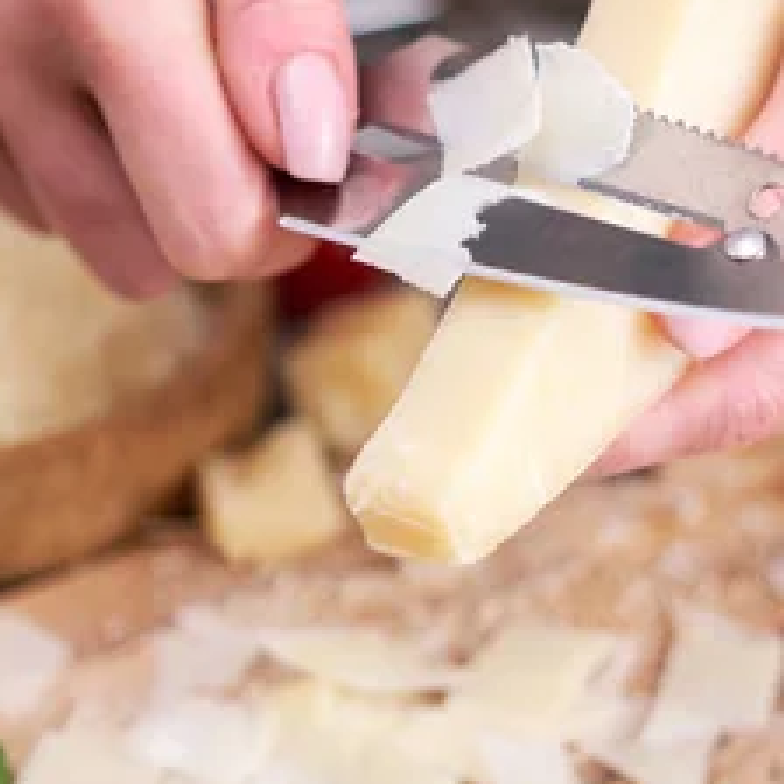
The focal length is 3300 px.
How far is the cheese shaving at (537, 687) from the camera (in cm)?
52.2
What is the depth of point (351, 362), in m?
0.586
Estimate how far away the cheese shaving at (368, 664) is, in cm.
52.4
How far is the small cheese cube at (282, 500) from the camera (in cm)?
55.7
